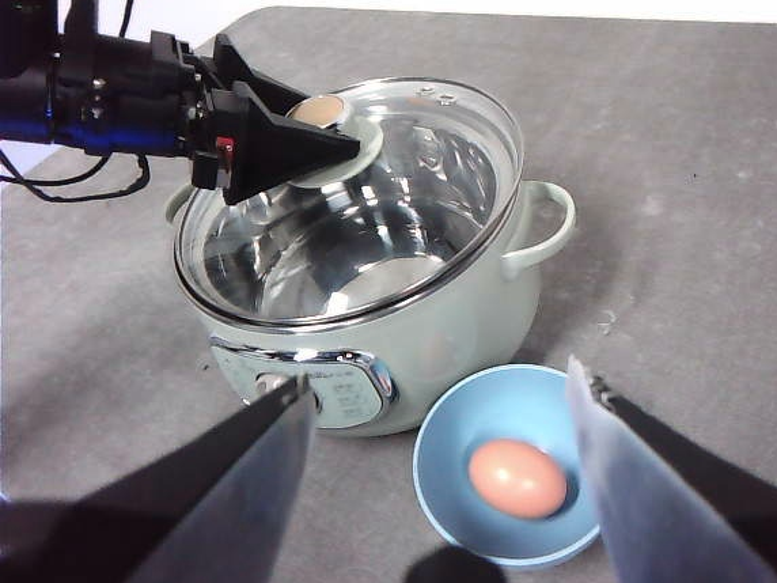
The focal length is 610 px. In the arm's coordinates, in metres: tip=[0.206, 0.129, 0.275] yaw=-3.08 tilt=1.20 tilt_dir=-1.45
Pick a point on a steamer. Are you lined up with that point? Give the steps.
Steamer: pixel (503, 301)
Where the gripper would land, going straight down: (487, 560)
Gap right in the picture ≈ 0.012 m
Gap up in the picture ≈ 0.192 m
Picture right, in the arm's axes = (cos(yaw), sin(yaw)) = (cos(-3.08), sin(-3.08)) = (-0.998, -0.062)
Picture up, in the arm's axes = (-sin(yaw), cos(yaw)) = (0.062, -0.998)
Move = gap right × picture right + gap up × picture up = 0.012 × (-0.998, -0.062) + 0.192 × (0.062, -0.998) = (0.000, -0.192) m
Goal = tip + move = (0.206, 0.129) + (0.000, -0.192) = (0.206, -0.063) m
Distance to move = √(0.000² + (-0.192)²) = 0.192 m
Lined up (within 0.02 m)? 0.192 ≥ 0.02, so no
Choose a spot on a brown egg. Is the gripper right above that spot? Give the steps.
Brown egg: pixel (518, 479)
Where the gripper would land, going straight down: (487, 560)
Gap right in the picture ≈ 0.009 m
Gap up in the picture ≈ 0.099 m
Picture right, in the arm's axes = (cos(yaw), sin(yaw)) = (cos(-3.08), sin(-3.08)) = (-0.998, -0.062)
Picture up, in the arm's axes = (-sin(yaw), cos(yaw)) = (0.062, -0.998)
Move = gap right × picture right + gap up × picture up = 0.009 × (-0.998, -0.062) + 0.099 × (0.062, -0.998) = (-0.003, -0.099) m
Goal = tip + move = (0.206, 0.129) + (-0.003, -0.099) = (0.203, 0.030) m
Distance to move = √((-0.003)² + (-0.099)²) = 0.099 m
Lined up (within 0.02 m)? 0.099 ≥ 0.02, so no
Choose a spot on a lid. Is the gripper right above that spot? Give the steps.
Lid: pixel (394, 205)
Where the gripper would land, going straight down: (487, 560)
Gap right in the picture ≈ -0.073 m
Gap up in the picture ≈ 0.338 m
Picture right, in the arm's axes = (cos(yaw), sin(yaw)) = (cos(-3.08), sin(-3.08)) = (-0.998, -0.062)
Picture up, in the arm's axes = (-sin(yaw), cos(yaw)) = (0.062, -0.998)
Move = gap right × picture right + gap up × picture up = -0.073 × (-0.998, -0.062) + 0.338 × (0.062, -0.998) = (0.094, -0.333) m
Goal = tip + move = (0.206, 0.129) + (0.094, -0.333) = (0.300, -0.204) m
Distance to move = √(0.094² + (-0.333)²) = 0.346 m
Lined up (within 0.02 m)? 0.346 ≥ 0.02, so no
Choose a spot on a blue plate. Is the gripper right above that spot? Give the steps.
Blue plate: pixel (443, 435)
Where the gripper would land, going straight down: (487, 560)
Gap right in the picture ≈ -0.034 m
Gap up in the picture ≈ 0.127 m
Picture right, in the arm's axes = (cos(yaw), sin(yaw)) = (cos(-3.08), sin(-3.08)) = (-0.998, -0.062)
Picture up, in the arm's axes = (-sin(yaw), cos(yaw)) = (0.062, -0.998)
Move = gap right × picture right + gap up × picture up = -0.034 × (-0.998, -0.062) + 0.127 × (0.062, -0.998) = (0.042, -0.125) m
Goal = tip + move = (0.206, 0.129) + (0.042, -0.125) = (0.248, 0.004) m
Distance to move = √(0.042² + (-0.125)²) = 0.132 m
Lined up (within 0.02 m)? 0.132 ≥ 0.02, so no
